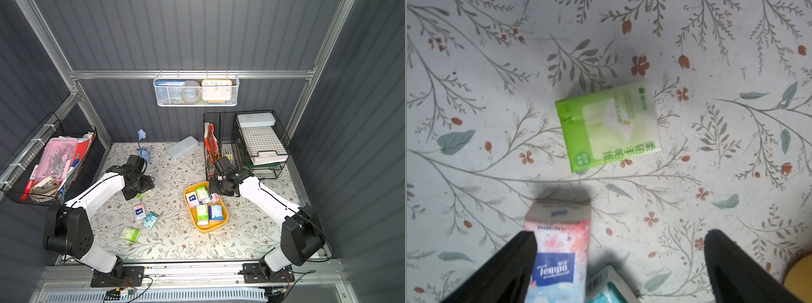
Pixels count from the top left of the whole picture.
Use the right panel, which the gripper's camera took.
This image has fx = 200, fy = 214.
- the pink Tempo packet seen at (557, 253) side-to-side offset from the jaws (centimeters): left: 4.7
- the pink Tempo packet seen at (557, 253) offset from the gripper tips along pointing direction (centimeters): 3.4
